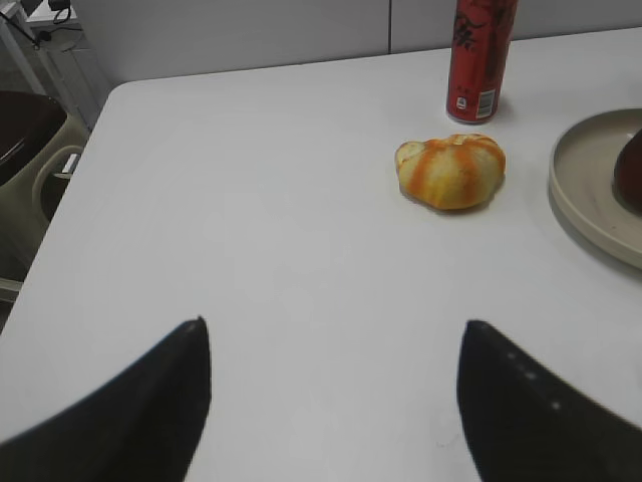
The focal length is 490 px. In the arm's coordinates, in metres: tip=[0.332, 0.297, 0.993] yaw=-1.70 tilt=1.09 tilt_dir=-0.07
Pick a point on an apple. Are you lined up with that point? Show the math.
Apple: pixel (632, 171)
Where the gripper would land if it went straight down: below the image
Error right in the image ≈ 0.234 m
Error up in the image ≈ 0.256 m
Image right, in the arm's axes = (cos(yaw), sin(yaw)) = (cos(-1.70), sin(-1.70)) = (-0.129, -0.992)
Image up, in the arm's axes = (-sin(yaw), cos(yaw)) = (0.992, -0.129)
Move = error right × image right + error up × image up = 0.234 × (-0.129, -0.992) + 0.256 × (0.992, -0.129) = (0.224, -0.265) m
Target = tip + move = (0.332, 0.297) + (0.224, -0.265) = (0.556, 0.032) m
Length of the move = √(0.224² + (-0.265)²) = 0.347 m
Lined up (within 0.02 m)? 0.347 ≥ 0.02, so no
